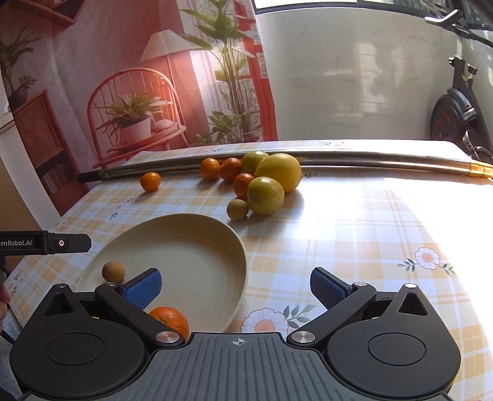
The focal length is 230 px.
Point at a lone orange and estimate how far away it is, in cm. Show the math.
Pixel: (150, 181)
Endpoints: (147, 172), (154, 191)
Size in the image = √((154 − 147)² + (191 − 172)²) = 20 px
Actual size ≈ 3.7 cm
Depth = focal length × actual size ÷ size in the image = 230 × 3.7 ÷ 20 = 42.5 cm
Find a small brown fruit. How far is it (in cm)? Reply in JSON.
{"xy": [113, 271], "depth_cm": 23.0}
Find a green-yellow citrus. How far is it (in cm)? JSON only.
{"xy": [266, 195], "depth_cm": 27.0}
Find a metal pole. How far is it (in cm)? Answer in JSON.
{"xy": [369, 157], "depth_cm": 31.8}
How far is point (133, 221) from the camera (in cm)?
35.1
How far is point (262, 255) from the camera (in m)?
0.241
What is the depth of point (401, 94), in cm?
96.7
